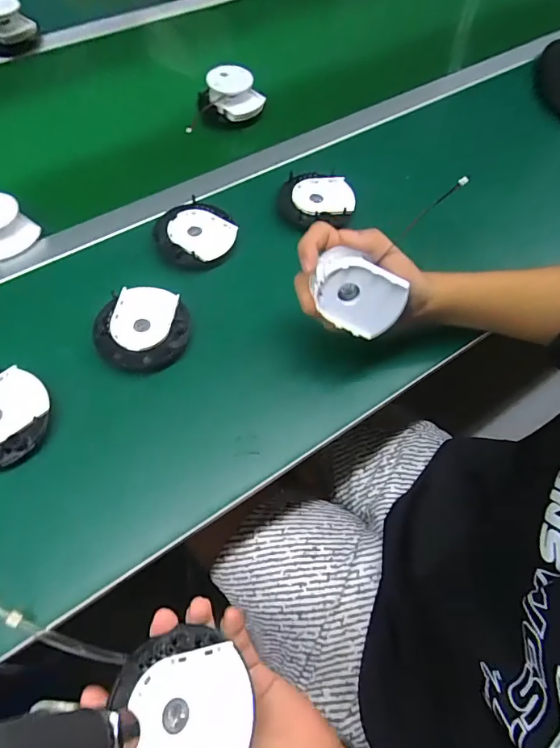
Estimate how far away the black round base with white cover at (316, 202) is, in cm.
57.3
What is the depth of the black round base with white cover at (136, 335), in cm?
46.2
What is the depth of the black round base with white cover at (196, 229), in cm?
53.1
